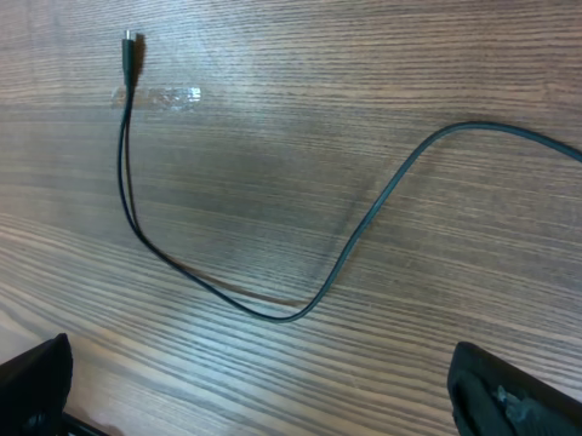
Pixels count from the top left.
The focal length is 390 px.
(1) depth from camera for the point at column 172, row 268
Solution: 33.0 centimeters
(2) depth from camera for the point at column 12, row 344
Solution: 45.6 centimeters
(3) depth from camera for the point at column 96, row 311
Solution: 38.0 centimeters
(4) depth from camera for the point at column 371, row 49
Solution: 23.6 centimeters
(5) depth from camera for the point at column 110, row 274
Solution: 36.1 centimeters
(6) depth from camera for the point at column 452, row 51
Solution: 22.1 centimeters
